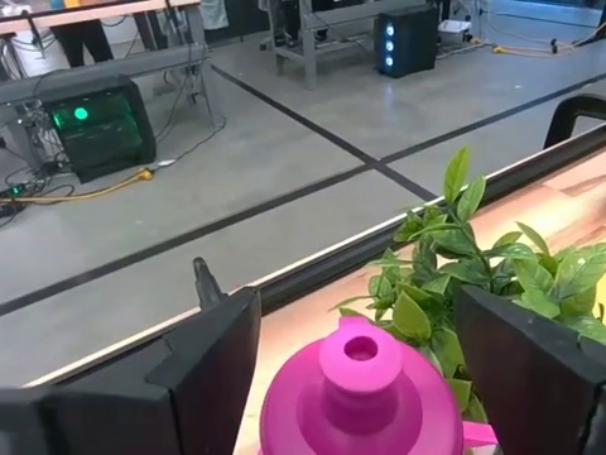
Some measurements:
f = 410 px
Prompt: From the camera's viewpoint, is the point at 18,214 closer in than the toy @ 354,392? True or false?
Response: False

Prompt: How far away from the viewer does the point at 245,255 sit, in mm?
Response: 1780 millimeters

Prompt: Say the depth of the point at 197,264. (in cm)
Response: 35.5 centimeters

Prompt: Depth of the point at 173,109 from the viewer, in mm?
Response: 3337 millimeters

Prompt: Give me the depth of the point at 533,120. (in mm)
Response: 2551 millimeters

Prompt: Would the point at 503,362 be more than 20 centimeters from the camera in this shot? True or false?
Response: False

